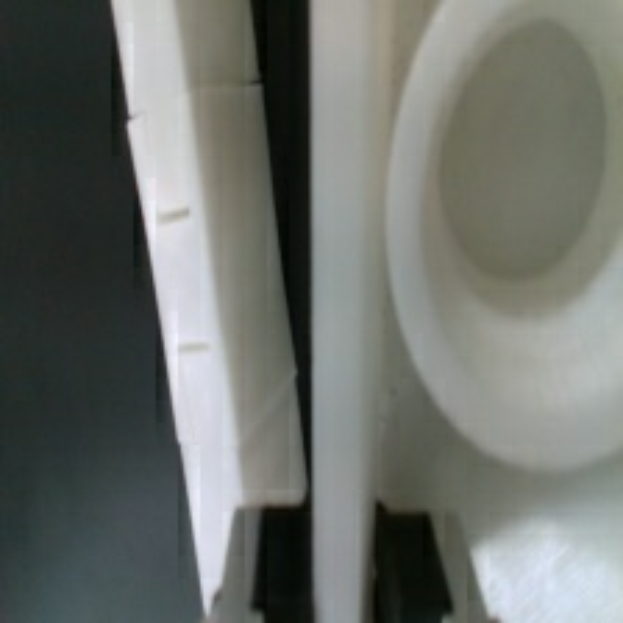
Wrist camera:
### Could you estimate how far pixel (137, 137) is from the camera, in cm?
11.1 cm

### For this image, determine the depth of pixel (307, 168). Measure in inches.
4.9 in

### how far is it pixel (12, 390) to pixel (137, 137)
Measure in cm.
16.9 cm

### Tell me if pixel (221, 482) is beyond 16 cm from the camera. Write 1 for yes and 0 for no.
0

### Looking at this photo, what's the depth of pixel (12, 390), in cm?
22.8 cm

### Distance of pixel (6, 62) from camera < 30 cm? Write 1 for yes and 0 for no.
1

